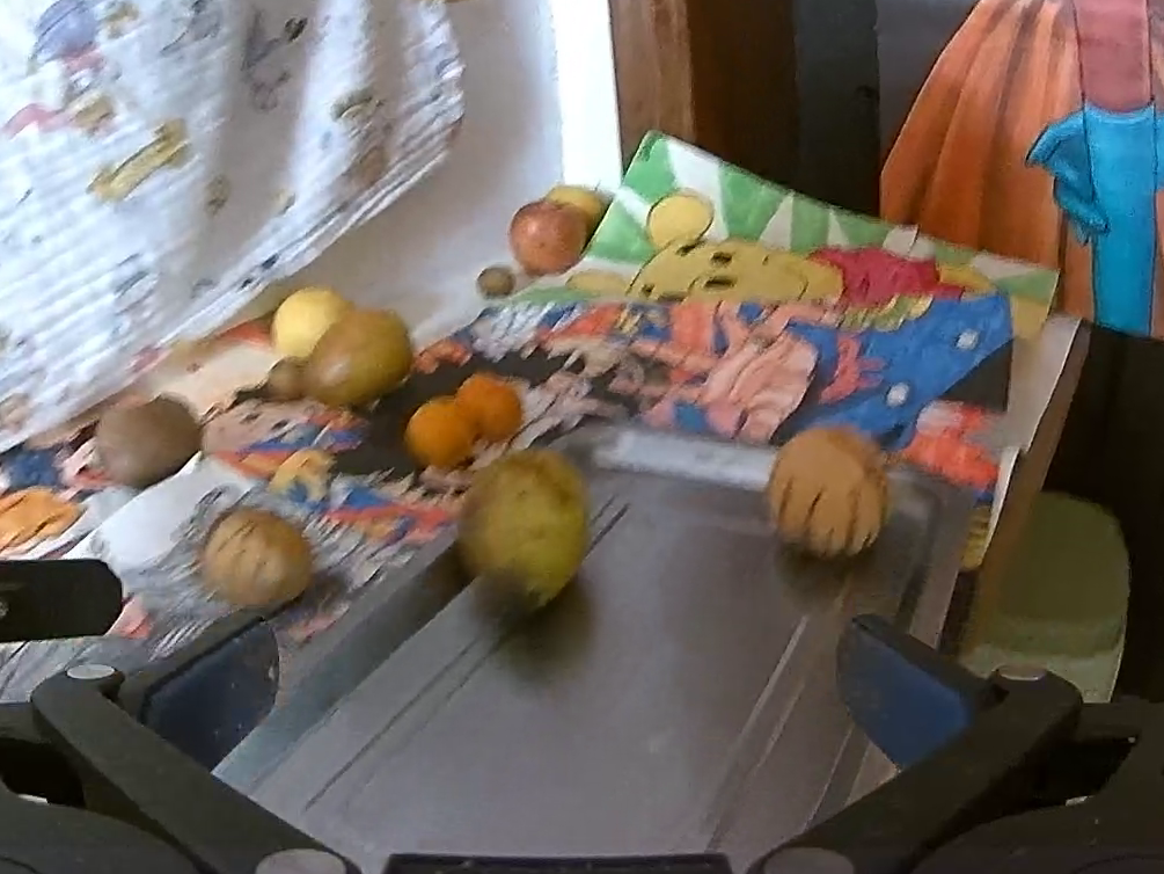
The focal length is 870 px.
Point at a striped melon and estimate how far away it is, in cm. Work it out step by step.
Location: (828, 504)
Edge pixels: (826, 560), (830, 428)
Apparent size = sqrt((830 - 826)^2 + (560 - 428)^2) = 132 px
Physical size ≈ 5.2 cm
Distance = focal length * physical size / apparent size = 870 * 5.2 / 132 = 34.3 cm
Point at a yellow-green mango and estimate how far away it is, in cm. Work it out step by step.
Location: (525, 531)
Edge pixels: (488, 581), (569, 461)
Apparent size = sqrt((569 - 488)^2 + (581 - 461)^2) = 145 px
Physical size ≈ 5.7 cm
Distance = focal length * physical size / apparent size = 870 * 5.7 / 145 = 34.2 cm
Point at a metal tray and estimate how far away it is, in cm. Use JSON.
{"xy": [664, 716], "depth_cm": 27.5}
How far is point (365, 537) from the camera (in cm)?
38.9
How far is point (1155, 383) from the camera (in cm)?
72.6
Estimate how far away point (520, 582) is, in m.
0.32
